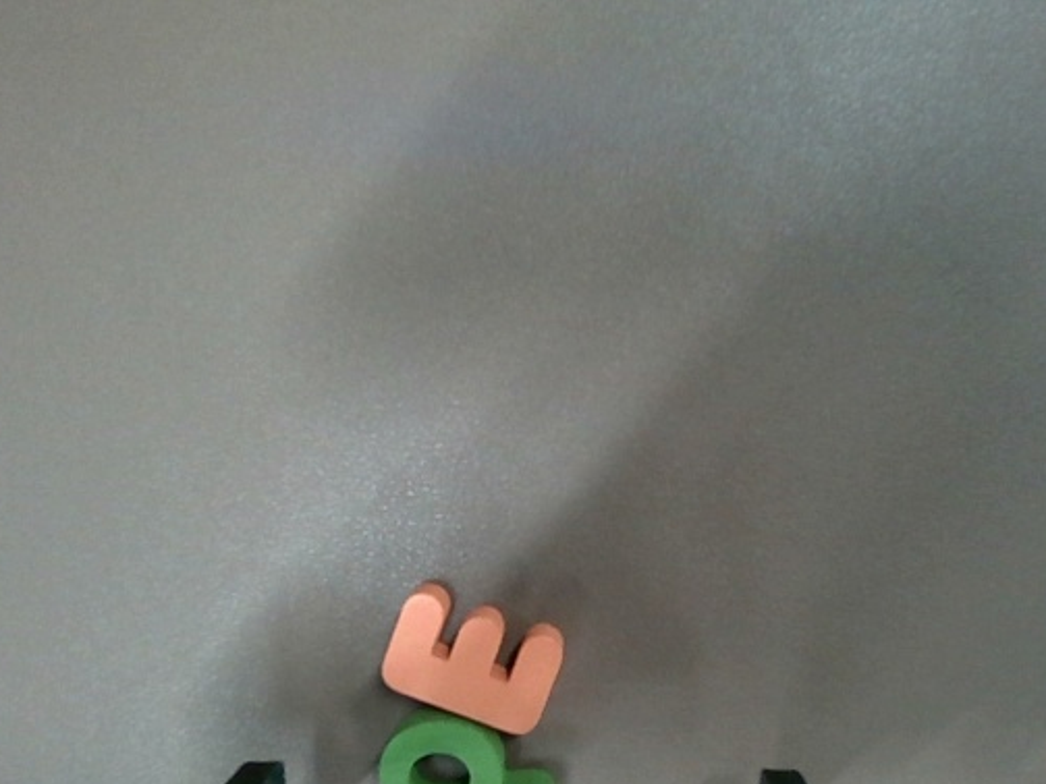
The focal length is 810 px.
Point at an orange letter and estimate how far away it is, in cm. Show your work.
Pixel: (472, 662)
Edge pixels: (392, 630), (552, 689)
Span in the image = sqrt((552 - 392)^2 + (689 - 630)^2) = 171 px
Actual span ≈ 3.2 cm
Distance = focal length * actual span / span in the image = 810 * 3.2 / 171 = 15.2 cm
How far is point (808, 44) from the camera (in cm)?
14.5
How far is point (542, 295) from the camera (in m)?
0.151
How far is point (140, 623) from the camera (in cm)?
16.0
